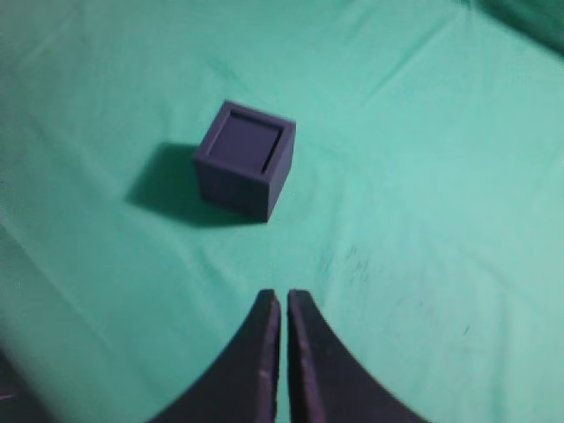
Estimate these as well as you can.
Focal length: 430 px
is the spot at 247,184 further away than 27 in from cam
no
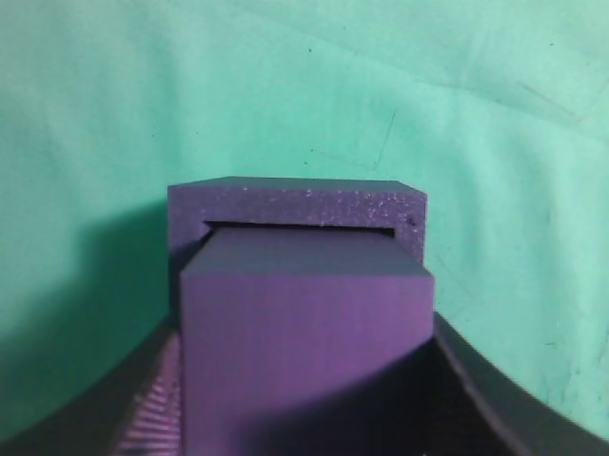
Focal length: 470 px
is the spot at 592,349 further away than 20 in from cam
no
